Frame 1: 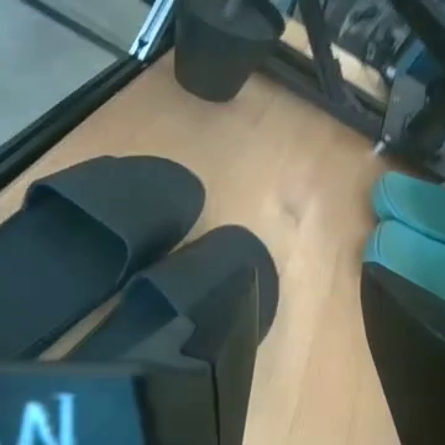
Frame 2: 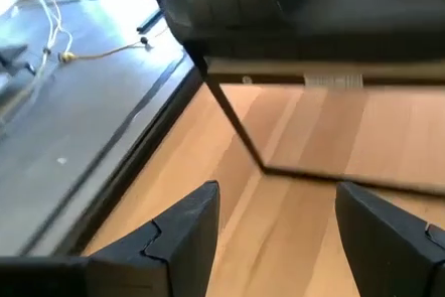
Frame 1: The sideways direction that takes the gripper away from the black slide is right.
